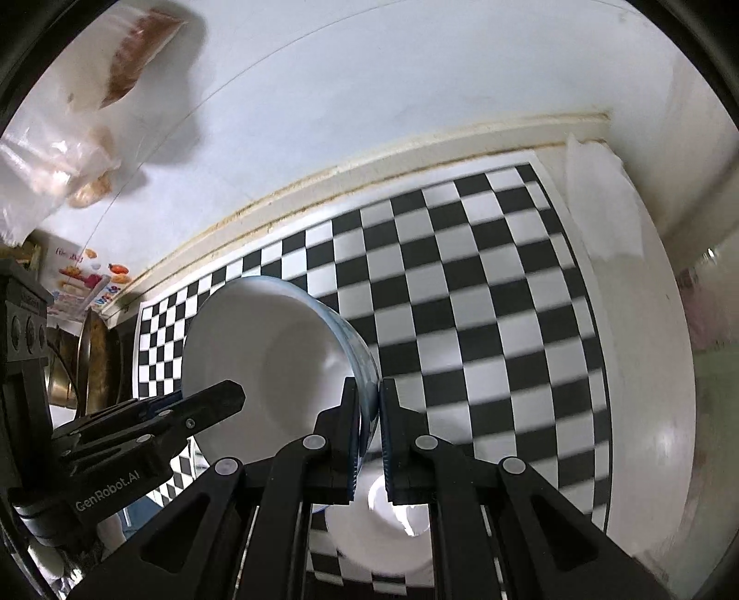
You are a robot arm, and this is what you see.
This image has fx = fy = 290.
Q: How far is the spot at pixel (480, 223) from where the picture was taken?
A: 29.9cm.
Q: How far is the spot at pixel (269, 102) from where the picture was taken?
A: 22.9cm.
Q: What distance is the spot at pixel (337, 246) from the camera at?
A: 36.7cm.
Q: So how far is the spot at pixel (448, 147) from the spot at pixel (349, 439)?
A: 35.5cm.
Q: Is distance camera to the spot at pixel (448, 147) smaller than 70cm?
A: Yep.
Q: Camera distance of the spot at pixel (555, 182)?
A: 26.9cm.
